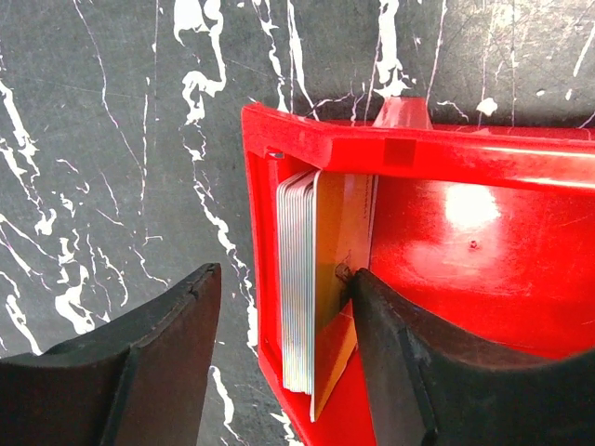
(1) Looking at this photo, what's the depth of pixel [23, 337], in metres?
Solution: It's roughly 0.280 m from the lens.
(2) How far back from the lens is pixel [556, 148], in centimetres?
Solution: Depth: 8.1 cm.
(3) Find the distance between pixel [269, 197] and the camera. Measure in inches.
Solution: Around 5.3 in.
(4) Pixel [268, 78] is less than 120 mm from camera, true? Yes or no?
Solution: No
